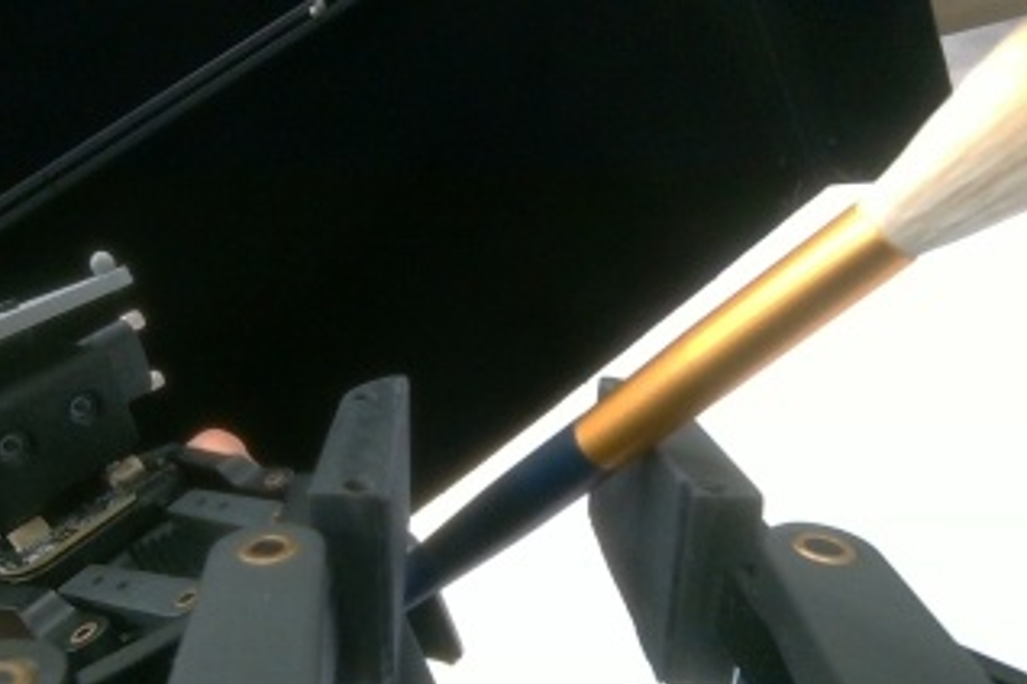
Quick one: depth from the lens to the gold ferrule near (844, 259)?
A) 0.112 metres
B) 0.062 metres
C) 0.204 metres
B
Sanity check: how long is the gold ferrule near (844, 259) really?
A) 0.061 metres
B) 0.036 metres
B
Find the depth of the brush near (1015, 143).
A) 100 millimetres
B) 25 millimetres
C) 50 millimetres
C
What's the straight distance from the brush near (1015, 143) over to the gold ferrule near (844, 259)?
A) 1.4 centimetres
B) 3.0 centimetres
A
